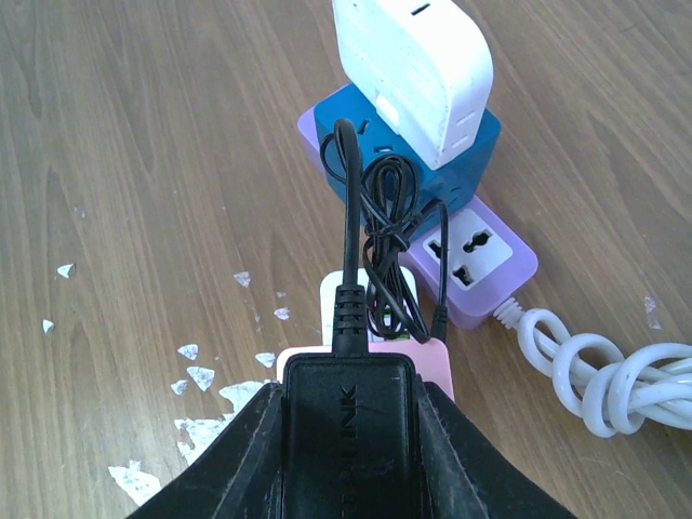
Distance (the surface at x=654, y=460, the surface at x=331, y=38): 33 cm.
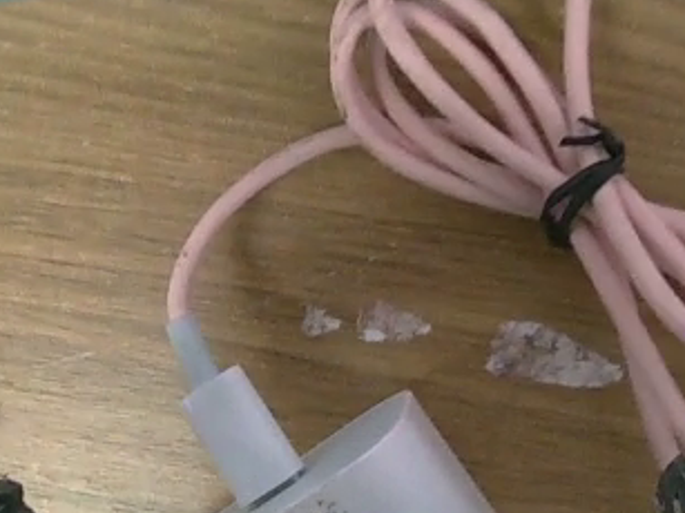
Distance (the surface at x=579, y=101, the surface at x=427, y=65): 2 cm.
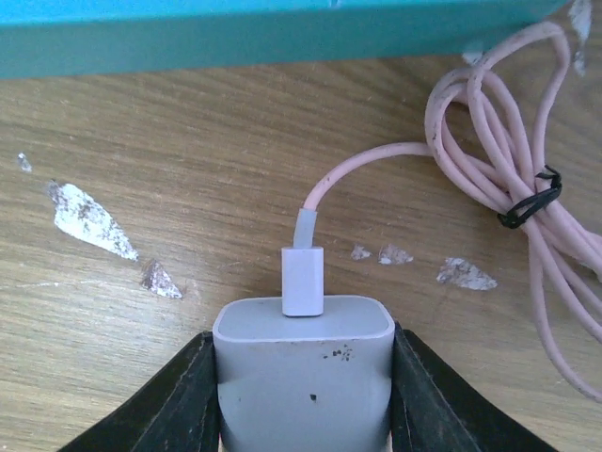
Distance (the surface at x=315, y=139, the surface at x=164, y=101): 4 cm.
